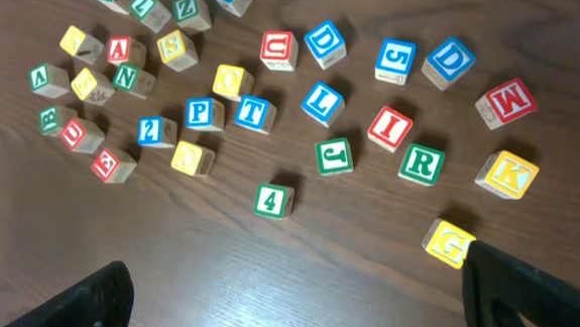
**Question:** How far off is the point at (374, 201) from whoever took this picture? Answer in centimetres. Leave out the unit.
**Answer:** 31.9

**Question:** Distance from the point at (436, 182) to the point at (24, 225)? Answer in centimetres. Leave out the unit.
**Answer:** 50.8

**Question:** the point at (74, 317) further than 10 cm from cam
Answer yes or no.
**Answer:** no

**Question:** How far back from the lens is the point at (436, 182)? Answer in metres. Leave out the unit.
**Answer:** 0.307

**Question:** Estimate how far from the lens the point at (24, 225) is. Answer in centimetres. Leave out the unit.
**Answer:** 42.9

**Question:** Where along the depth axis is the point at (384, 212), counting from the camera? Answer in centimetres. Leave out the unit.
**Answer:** 31.6

